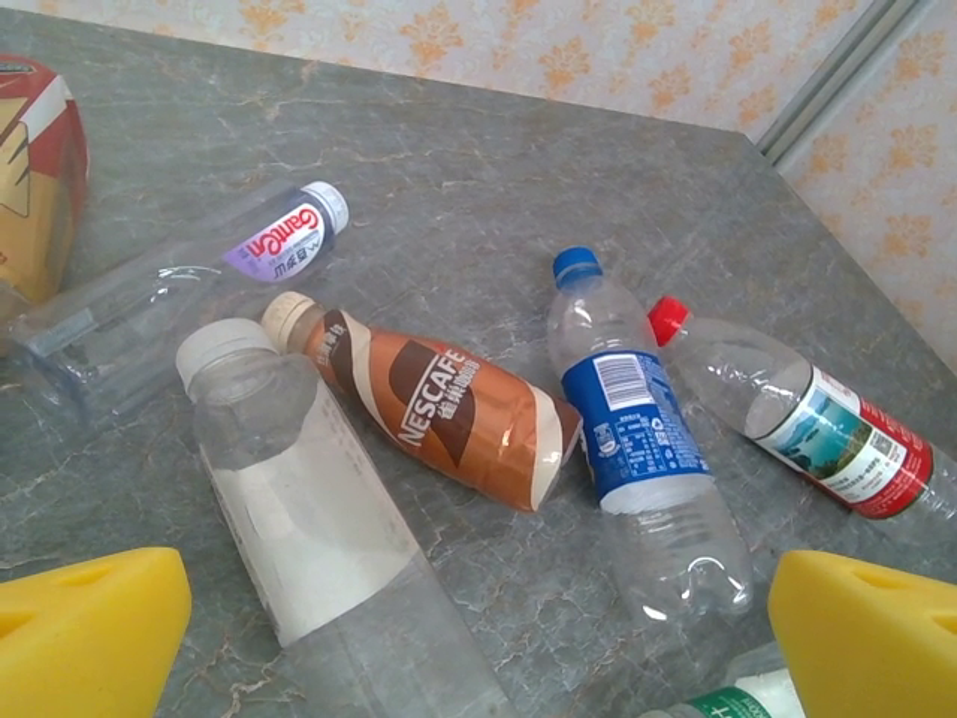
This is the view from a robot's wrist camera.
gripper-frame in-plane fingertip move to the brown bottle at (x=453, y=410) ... Left 1 cm; down 6 cm.
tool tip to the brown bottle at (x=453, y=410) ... 17 cm.
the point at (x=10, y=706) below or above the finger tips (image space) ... Below.
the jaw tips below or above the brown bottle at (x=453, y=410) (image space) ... Below.
